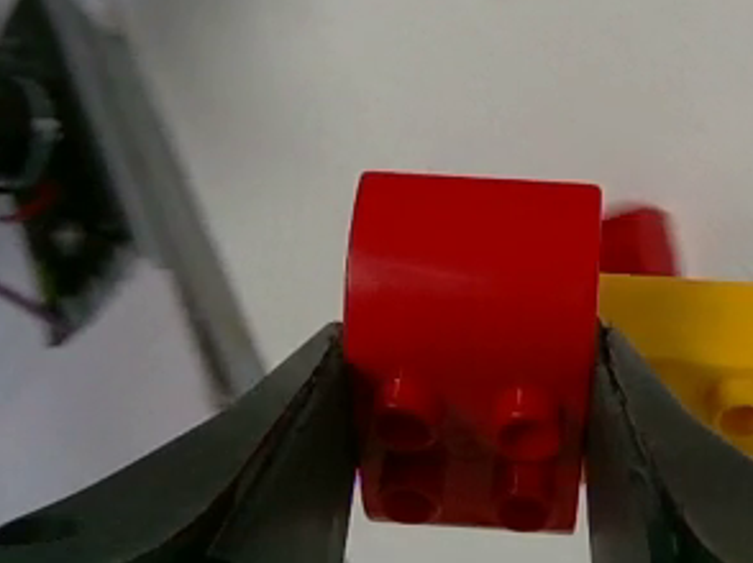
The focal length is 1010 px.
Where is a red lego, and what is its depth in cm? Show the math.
Location: (469, 341)
Opposite edges: (344, 345), (592, 360)
Span in the image = √((592 - 344)² + (360 - 345)²) = 248 px
True span ≈ 3.1 cm
Distance = focal length · true span / span in the image = 1010 · 3.1 / 248 = 12.6 cm
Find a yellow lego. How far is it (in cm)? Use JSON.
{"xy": [713, 336], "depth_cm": 15.5}
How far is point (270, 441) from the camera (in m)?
0.097
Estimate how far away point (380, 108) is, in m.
0.450
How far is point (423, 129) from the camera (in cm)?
43.1
